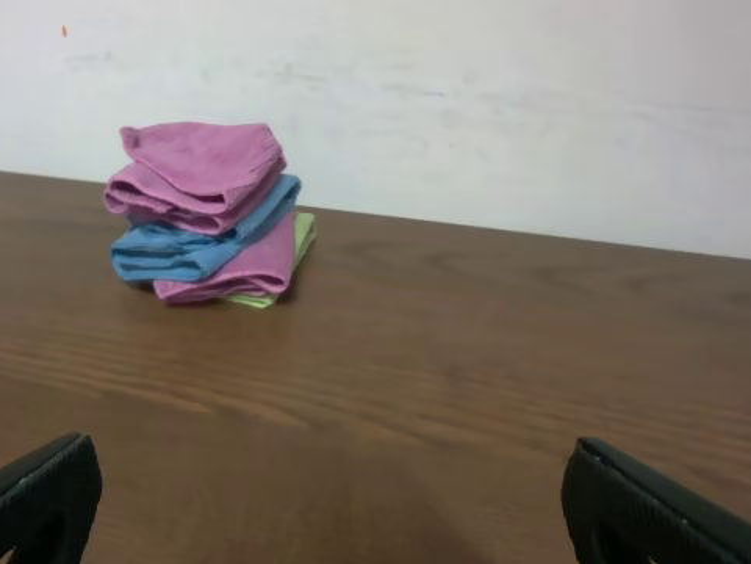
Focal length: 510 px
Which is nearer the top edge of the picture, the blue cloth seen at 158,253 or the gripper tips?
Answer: The blue cloth seen at 158,253.
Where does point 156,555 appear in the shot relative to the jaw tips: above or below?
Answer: Below.
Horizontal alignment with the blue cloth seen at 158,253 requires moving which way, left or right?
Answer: Left.
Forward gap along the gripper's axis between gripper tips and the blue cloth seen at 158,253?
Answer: 0.304 metres.
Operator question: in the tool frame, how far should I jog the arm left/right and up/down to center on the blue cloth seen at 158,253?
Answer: Left 0.135 metres, down 0.085 metres.
